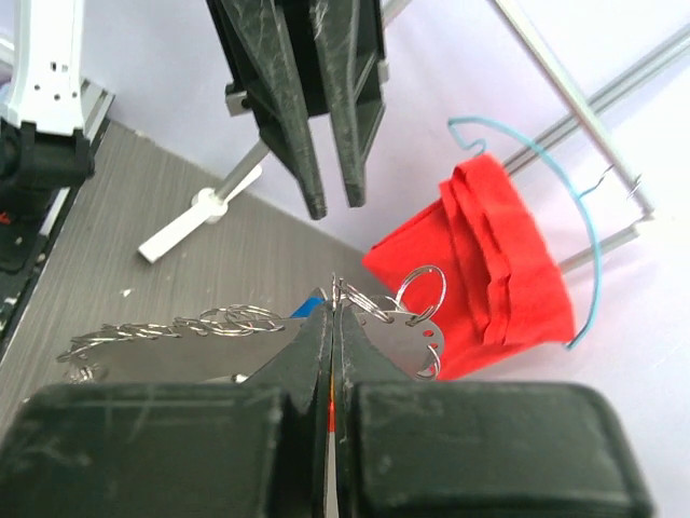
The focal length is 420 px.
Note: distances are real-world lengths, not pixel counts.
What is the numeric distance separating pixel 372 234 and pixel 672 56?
0.67m

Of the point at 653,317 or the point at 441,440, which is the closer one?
the point at 441,440

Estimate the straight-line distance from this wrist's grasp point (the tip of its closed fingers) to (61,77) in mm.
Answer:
448

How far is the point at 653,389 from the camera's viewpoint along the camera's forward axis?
0.60 meters

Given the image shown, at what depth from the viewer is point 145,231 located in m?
0.65

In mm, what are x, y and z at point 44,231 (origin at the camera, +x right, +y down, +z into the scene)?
(-378, -41, 538)

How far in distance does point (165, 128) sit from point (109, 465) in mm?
874

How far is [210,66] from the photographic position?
0.72m

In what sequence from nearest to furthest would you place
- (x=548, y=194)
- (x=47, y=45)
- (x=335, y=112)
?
(x=335, y=112) < (x=47, y=45) < (x=548, y=194)

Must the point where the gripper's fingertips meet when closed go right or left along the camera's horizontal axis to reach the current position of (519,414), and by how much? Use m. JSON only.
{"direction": "right", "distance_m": 0.016}

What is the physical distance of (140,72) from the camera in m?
0.72

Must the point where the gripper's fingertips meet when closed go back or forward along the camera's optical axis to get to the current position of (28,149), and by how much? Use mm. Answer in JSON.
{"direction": "forward", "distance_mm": 278}

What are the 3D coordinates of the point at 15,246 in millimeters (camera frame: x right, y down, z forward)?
(-385, -21, 499)

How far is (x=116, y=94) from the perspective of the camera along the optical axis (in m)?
0.74

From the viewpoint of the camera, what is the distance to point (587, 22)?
0.71 metres

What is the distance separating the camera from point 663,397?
59.3cm

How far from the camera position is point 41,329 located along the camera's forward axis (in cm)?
47.8

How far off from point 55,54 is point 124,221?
10.29 inches

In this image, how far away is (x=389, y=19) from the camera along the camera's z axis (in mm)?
517

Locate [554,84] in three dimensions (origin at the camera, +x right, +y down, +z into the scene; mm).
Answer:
(271, -225, 527)

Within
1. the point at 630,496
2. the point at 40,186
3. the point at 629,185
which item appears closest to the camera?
the point at 630,496

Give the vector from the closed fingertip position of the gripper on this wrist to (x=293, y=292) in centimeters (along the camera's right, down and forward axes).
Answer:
(-8.3, 3.7, 65.3)

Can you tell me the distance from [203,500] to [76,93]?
1.748 feet

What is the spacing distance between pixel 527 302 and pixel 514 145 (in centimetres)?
40.2

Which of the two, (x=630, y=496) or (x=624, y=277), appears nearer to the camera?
(x=630, y=496)

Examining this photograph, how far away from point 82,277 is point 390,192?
64.5cm

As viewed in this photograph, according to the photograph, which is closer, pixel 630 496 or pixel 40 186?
pixel 630 496
